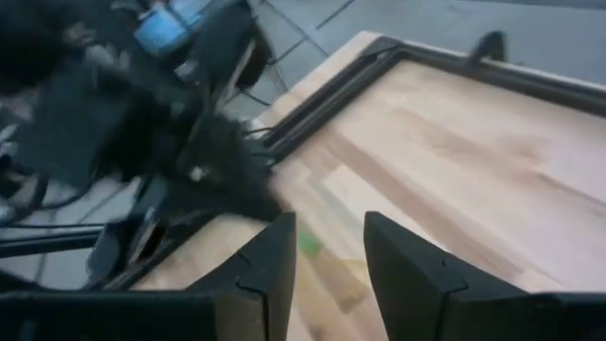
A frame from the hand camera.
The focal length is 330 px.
[request] i need the depth for point (230, 65)
Answer in centimeters.
[reply] 19.7 centimetres
[request] Quick one: depth of point (495, 149)? Answer in centimeters.
[reply] 40.0 centimetres
[request] How far off is point (170, 178) from whoever took this picture? Answer in centimeters.
[reply] 19.6 centimetres
[request] Taking depth into account, what's the distance between point (478, 250) and point (569, 199)? Answer in centimeters.
[reply] 10.2 centimetres
[request] Measure how far point (230, 65) and point (314, 197) are from each other. Answer in centimeters.
[reply] 32.0 centimetres
